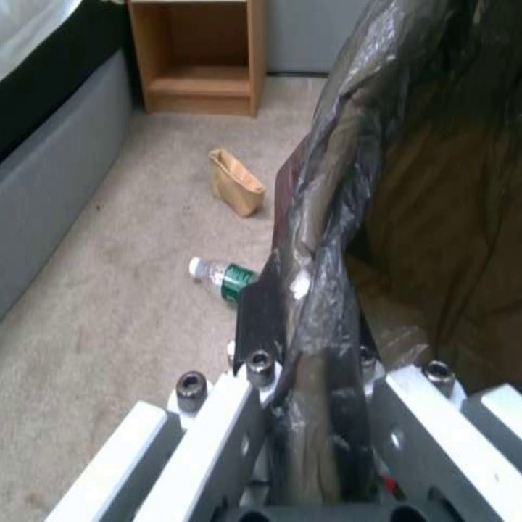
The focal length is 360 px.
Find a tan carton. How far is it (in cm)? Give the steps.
Position in the image: (237, 180)
Edge pixels: (210, 160), (260, 208)
Size in pixels = √((260 - 210)² + (208 - 160)²) = 69 px
Physical size ≈ 17.3 cm
Depth = focal length × physical size / size in pixels = 360 × 17.3 / 69 = 90.3 cm
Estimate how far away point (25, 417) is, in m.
0.581
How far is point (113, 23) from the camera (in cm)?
98.2
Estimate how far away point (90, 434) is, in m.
0.565
